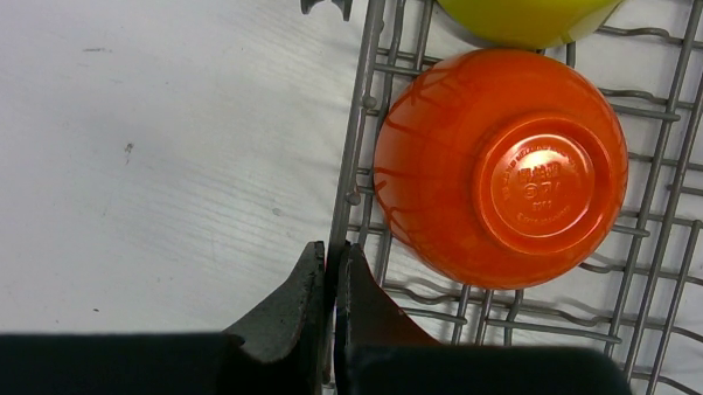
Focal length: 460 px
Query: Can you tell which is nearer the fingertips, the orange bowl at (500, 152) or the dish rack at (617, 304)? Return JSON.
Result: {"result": "orange bowl"}
